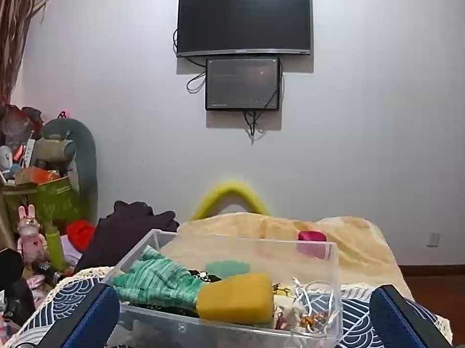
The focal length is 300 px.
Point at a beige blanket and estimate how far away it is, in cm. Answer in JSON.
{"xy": [348, 243], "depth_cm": 84.7}
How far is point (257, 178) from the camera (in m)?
1.68
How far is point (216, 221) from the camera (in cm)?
93.1
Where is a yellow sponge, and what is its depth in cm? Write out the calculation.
Position in the image: (237, 298)
Edges: (234, 276), (234, 324)
Apparent size = 324 - 276 = 48 px
Physical size: about 4.2 cm
Depth = focal length * physical size / apparent size = 300 * 4.2 / 48 = 26.2 cm
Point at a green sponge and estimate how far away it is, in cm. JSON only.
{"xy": [227, 268], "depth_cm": 40.3}
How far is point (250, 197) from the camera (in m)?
1.69
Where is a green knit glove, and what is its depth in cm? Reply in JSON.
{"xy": [159, 284], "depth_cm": 29.2}
